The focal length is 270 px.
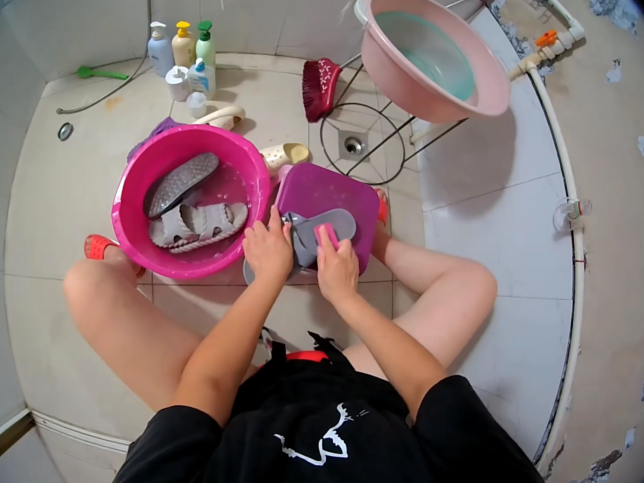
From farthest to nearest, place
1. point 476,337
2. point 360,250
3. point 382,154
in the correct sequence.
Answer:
point 382,154, point 476,337, point 360,250

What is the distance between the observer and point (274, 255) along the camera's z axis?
1.590 feet

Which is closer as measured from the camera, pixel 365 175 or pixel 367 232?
pixel 367 232

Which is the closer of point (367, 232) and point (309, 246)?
point (309, 246)

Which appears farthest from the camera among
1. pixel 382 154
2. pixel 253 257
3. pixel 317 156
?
pixel 382 154

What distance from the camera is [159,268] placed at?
53.9 cm

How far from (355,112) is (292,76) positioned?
0.976 feet

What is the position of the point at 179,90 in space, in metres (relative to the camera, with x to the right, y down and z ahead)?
(-0.488, -0.533, 0.717)

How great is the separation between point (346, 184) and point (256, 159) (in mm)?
233

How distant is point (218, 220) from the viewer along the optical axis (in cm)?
68.3

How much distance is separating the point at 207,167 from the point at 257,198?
7.92 inches

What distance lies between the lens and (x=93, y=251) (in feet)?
1.93

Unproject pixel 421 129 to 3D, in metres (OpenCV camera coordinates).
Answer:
(0.439, -0.494, 1.040)

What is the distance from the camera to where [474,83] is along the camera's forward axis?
496 millimetres

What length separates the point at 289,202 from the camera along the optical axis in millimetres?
578

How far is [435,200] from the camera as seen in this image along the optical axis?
0.97 m

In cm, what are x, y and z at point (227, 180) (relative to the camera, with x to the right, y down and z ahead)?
(-27.3, -17.9, 73.0)

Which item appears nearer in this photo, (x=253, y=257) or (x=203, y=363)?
(x=203, y=363)

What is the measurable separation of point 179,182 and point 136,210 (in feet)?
0.49

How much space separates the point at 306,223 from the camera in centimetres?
55.6

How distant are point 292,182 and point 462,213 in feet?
2.01

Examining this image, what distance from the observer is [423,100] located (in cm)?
41.3

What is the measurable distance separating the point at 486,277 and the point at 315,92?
2.808 ft
